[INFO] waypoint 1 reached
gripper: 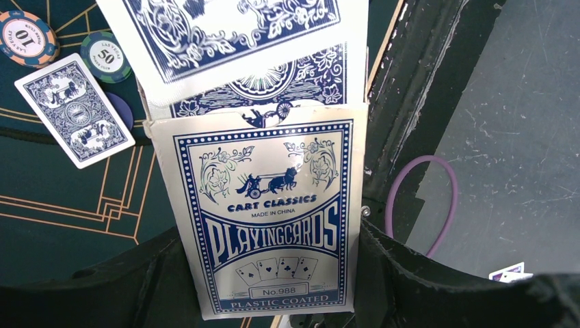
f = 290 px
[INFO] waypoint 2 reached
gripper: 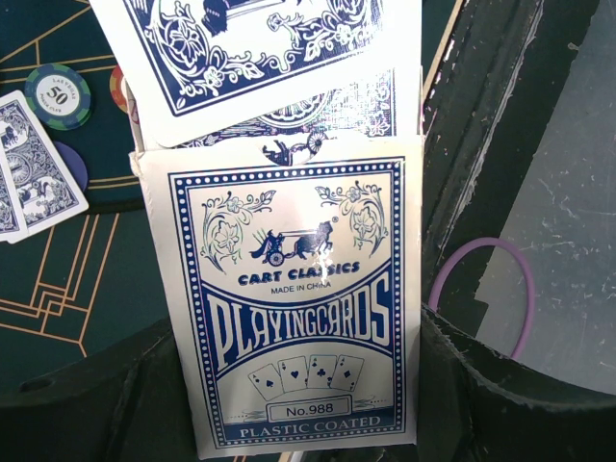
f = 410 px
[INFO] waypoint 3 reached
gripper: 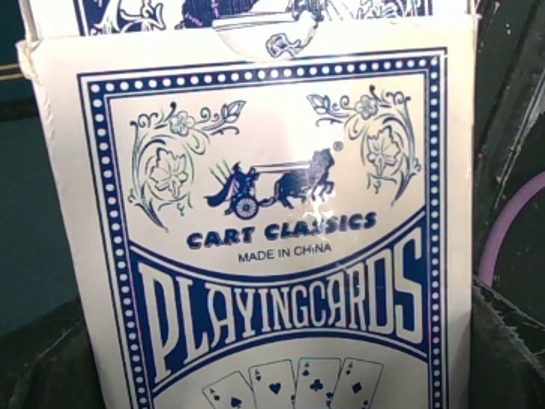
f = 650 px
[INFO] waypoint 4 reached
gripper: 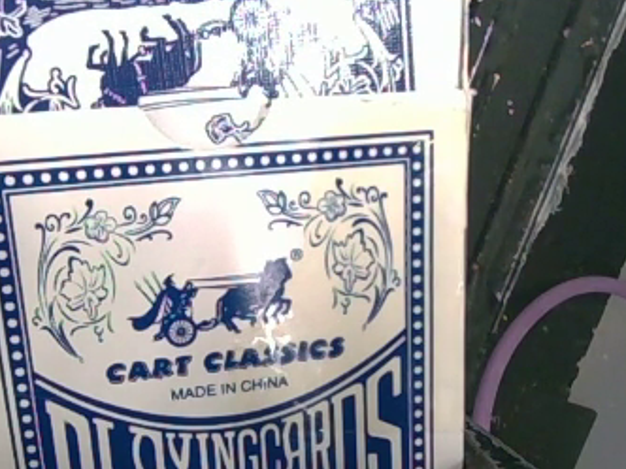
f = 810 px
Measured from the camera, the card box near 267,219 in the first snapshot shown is 9.9 cm away.
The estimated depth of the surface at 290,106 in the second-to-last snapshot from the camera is 9.5 cm.
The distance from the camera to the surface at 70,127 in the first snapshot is 26.5 cm.
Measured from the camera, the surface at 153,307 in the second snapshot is 33.4 cm away.
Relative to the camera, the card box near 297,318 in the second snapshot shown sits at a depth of 10.3 cm.
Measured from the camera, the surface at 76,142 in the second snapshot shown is 30.1 cm away.
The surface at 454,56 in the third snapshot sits 9.6 cm from the camera.
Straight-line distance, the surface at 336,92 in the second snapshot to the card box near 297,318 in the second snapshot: 5.4 cm.
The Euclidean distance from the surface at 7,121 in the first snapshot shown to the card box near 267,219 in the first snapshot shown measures 29.7 cm.
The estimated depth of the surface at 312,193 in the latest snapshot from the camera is 9.8 cm.
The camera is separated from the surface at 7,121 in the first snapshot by 25.7 cm.
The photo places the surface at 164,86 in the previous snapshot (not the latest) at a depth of 9.2 cm.
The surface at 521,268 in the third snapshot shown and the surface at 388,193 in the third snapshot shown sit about 29.4 cm from each other.
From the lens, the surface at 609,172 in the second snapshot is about 36.9 cm away.
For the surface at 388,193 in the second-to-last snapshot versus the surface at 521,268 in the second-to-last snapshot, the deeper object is the surface at 521,268 in the second-to-last snapshot.
